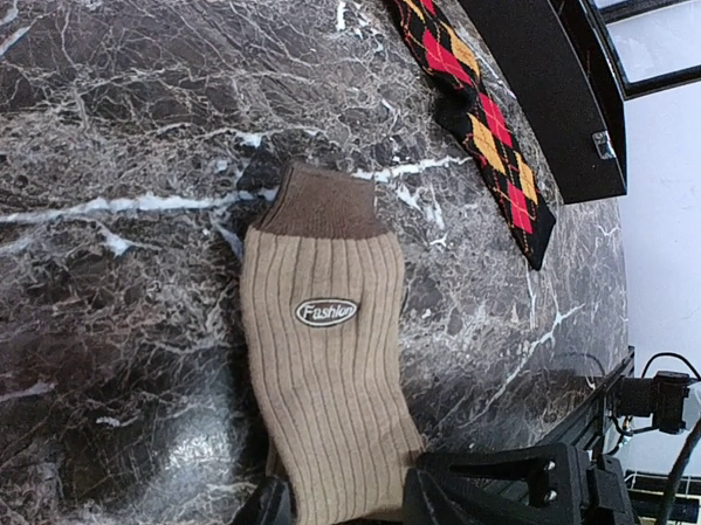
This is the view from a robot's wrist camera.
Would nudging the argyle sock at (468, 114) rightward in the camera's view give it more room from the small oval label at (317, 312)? Yes
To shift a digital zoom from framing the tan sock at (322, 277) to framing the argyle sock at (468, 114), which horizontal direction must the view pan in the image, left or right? Right
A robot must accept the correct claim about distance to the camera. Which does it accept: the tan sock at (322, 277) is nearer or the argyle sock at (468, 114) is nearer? The tan sock is nearer
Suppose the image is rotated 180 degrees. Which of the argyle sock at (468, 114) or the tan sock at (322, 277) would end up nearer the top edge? The tan sock
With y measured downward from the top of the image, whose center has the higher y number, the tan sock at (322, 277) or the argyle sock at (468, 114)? The tan sock
